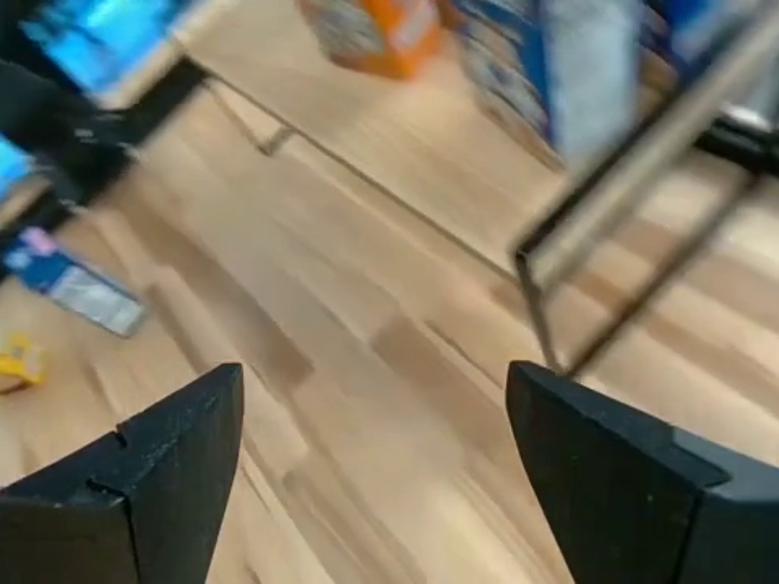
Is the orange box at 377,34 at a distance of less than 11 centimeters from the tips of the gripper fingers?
No
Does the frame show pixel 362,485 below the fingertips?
Yes
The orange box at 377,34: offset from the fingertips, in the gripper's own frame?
Right: 1.6 centimeters; up: 8.9 centimeters; forward: 24.7 centimeters
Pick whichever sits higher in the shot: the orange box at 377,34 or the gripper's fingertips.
The orange box at 377,34
